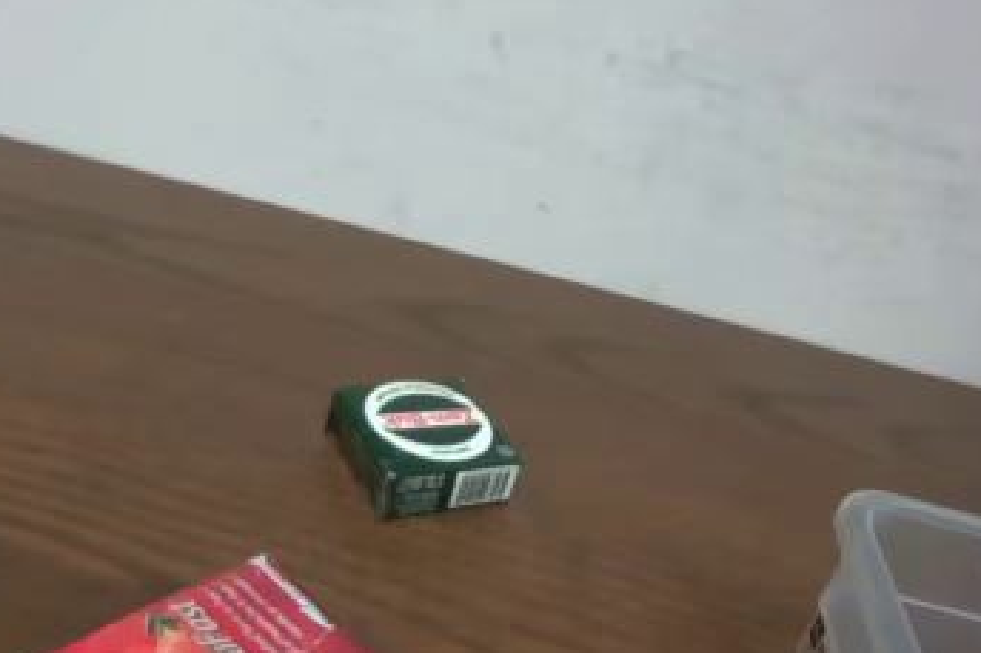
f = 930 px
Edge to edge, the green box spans 7 centimetres.
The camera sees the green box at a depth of 37 centimetres.
